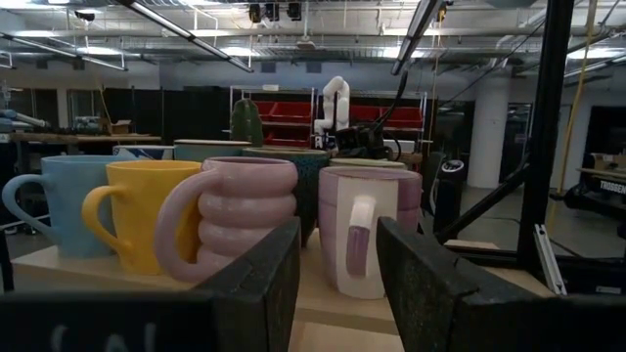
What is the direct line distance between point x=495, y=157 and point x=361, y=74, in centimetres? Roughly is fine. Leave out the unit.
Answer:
248
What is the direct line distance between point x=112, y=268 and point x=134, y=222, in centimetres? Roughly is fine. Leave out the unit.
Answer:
6
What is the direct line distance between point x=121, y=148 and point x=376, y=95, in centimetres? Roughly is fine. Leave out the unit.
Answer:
506
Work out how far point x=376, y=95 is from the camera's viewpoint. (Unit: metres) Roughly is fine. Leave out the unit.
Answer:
5.11
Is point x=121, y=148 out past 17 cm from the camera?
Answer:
yes
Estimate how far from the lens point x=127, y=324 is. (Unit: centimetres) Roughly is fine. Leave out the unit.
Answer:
3
